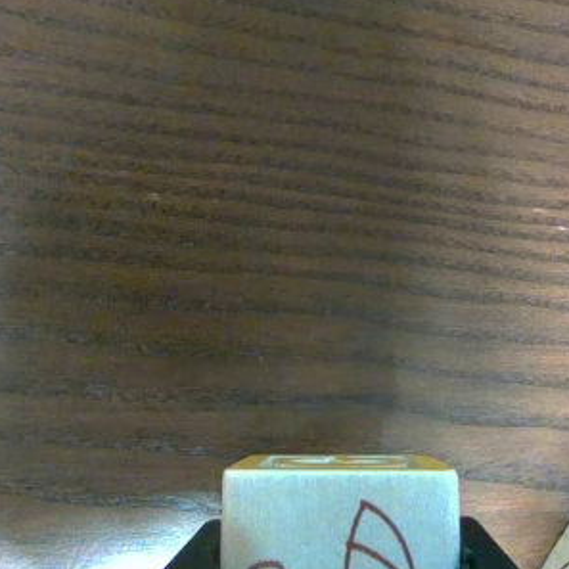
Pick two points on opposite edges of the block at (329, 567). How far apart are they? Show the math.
Physical size: about 3.0 cm
Edge pixels: (221, 567), (456, 567)
Apparent size = 456 - 221 = 235 px
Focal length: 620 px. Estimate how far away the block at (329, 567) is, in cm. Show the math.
Depth = focal length * physical size / apparent size = 620 * 3.0 / 235 = 7.9 cm
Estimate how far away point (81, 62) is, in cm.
9.7
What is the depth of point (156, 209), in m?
0.103
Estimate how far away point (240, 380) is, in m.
0.111
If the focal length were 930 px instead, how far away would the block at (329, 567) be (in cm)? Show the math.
Depth = focal length * physical size / apparent size = 930 * 3.0 / 235 = 11.9 cm
